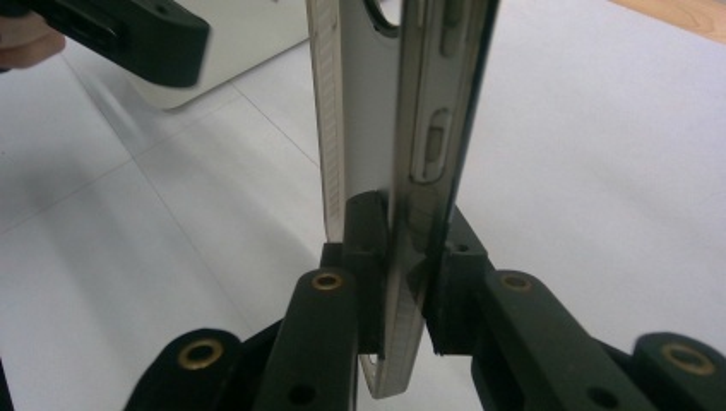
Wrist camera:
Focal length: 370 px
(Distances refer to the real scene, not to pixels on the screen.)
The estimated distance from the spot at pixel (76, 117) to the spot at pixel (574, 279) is 368 mm.
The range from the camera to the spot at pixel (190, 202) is 241 mm.
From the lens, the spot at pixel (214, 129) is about 275 mm away.
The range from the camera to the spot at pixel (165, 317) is 201 mm.
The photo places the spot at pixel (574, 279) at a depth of 198 mm.
